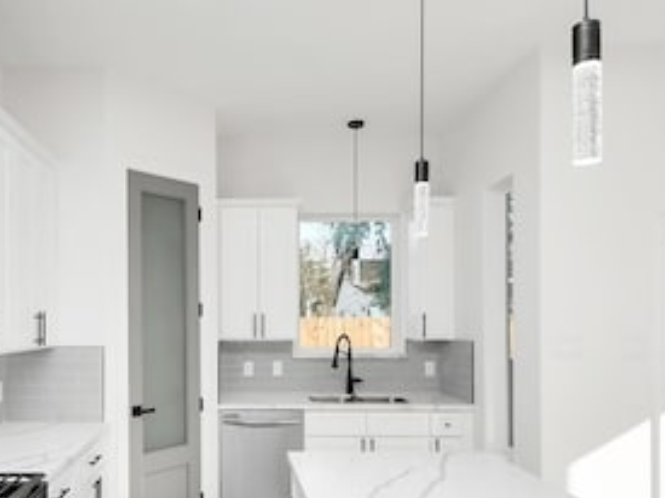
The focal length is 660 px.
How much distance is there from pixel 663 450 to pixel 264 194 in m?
3.18

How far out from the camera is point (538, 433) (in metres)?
3.64

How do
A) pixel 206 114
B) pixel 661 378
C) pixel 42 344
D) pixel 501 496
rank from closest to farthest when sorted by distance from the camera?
pixel 501 496
pixel 42 344
pixel 661 378
pixel 206 114

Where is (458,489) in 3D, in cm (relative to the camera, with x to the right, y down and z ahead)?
(42, 83, 229)

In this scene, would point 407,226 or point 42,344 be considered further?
point 407,226

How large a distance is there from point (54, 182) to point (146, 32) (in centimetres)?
96

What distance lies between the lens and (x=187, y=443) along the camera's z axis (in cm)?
410

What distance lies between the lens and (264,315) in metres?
4.93

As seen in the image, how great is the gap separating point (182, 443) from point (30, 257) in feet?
5.36

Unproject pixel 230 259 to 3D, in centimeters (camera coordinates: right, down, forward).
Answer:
(-78, 9, 491)

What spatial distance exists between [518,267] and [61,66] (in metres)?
2.87

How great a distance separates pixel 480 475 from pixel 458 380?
248 centimetres

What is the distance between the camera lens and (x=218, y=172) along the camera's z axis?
5376 mm

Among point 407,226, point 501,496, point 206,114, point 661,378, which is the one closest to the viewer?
point 501,496

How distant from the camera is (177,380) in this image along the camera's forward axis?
13.5ft

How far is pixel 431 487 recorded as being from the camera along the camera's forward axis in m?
2.32

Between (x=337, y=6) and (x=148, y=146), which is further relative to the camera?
(x=148, y=146)

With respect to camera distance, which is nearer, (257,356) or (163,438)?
(163,438)

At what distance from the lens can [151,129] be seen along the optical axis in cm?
405

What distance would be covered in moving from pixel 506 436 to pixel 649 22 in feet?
8.15

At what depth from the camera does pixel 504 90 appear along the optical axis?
4346 millimetres

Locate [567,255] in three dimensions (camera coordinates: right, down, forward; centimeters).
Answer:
(121, 5, 376)

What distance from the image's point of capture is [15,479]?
6.83ft
